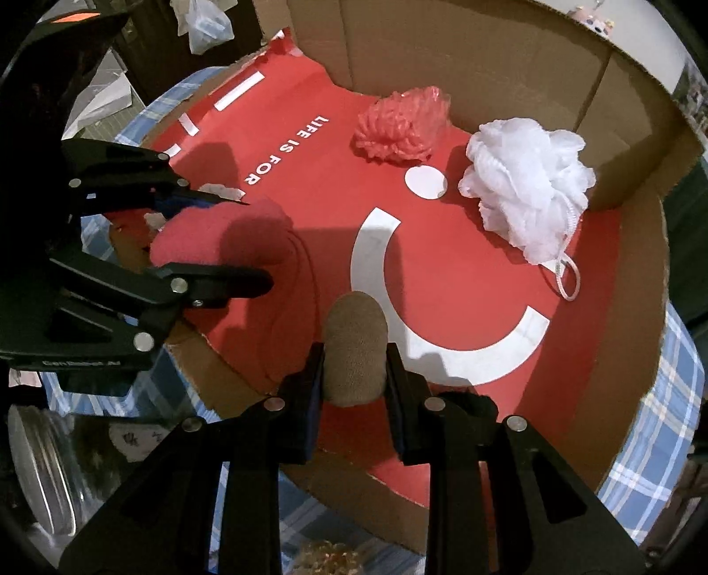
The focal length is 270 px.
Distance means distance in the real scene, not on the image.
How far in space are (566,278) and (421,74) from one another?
0.648 feet

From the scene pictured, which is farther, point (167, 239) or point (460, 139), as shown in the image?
point (460, 139)

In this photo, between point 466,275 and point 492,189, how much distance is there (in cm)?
5.5

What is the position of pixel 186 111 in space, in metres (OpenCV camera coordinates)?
(-0.148, -0.152, 0.175)

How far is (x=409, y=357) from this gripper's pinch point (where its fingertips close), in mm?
34

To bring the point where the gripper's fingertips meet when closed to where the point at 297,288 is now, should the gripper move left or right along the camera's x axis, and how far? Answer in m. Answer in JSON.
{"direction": "left", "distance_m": 0.034}

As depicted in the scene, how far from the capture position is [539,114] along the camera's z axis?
0.448 ft

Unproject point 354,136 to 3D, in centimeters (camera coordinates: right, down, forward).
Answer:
(0.2, -12.2, 20.7)

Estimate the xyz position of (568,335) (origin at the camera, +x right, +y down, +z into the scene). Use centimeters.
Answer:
(13.6, 3.3, 12.9)

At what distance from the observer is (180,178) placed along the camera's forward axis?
0.12 meters

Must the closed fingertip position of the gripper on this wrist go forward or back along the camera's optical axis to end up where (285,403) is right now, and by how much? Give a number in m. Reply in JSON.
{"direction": "back", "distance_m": 0.052}

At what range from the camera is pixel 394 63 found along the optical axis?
18.0cm

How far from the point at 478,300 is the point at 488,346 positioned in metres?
0.03

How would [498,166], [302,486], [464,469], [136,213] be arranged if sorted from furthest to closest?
[136,213] > [498,166] > [302,486] > [464,469]

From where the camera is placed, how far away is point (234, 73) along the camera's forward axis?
0.18m

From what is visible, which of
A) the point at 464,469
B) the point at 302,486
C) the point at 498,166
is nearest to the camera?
the point at 464,469

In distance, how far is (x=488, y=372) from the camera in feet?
0.45

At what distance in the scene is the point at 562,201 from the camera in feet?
0.39

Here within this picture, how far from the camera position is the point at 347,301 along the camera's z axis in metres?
0.12

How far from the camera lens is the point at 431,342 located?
146 millimetres

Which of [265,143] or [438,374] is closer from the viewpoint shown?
[438,374]

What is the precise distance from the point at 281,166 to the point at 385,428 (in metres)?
0.20

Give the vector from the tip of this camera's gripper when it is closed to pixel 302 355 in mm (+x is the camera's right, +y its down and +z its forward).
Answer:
(-28, 4, 17)

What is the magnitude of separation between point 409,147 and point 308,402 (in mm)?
160

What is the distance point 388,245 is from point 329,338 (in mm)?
82

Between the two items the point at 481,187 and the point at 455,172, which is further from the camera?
the point at 455,172

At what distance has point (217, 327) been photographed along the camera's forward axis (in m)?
0.15
